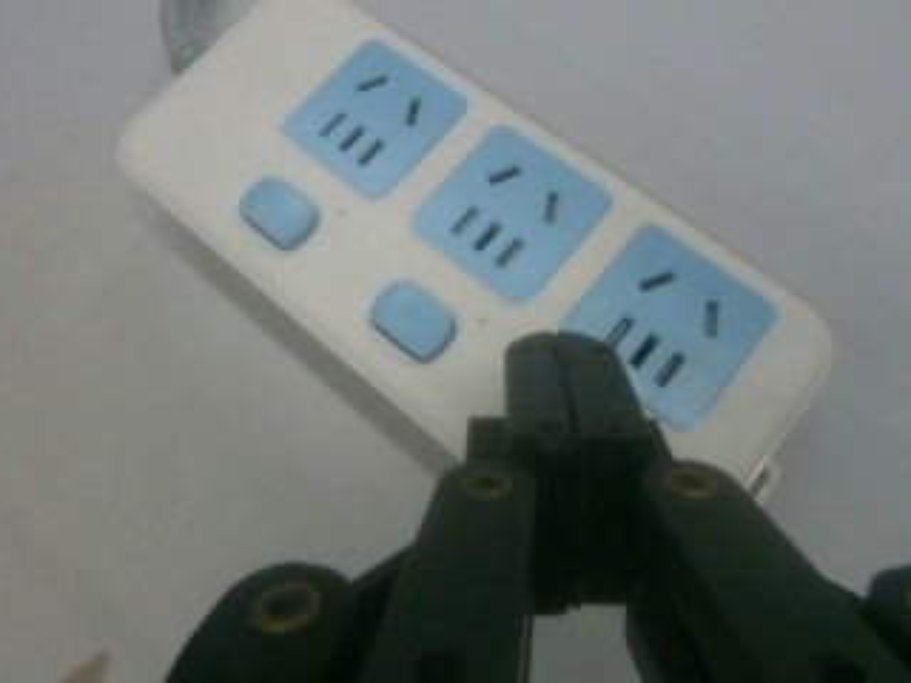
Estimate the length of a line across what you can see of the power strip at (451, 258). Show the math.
Real size ≈ 16.4 cm
Opposite edges: (180, 77), (765, 467)
Apparent size = √((765 - 180)² + (467 - 77)²) = 703 px
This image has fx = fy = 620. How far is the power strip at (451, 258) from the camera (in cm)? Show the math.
Distance = focal length · real size / apparent size = 620 · 16.4 / 703 = 14.5 cm
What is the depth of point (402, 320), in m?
0.13
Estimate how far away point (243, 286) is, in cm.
16.9
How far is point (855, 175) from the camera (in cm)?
16.6
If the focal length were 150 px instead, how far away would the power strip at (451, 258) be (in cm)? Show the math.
Distance = focal length · real size / apparent size = 150 · 16.4 / 703 = 3.5 cm
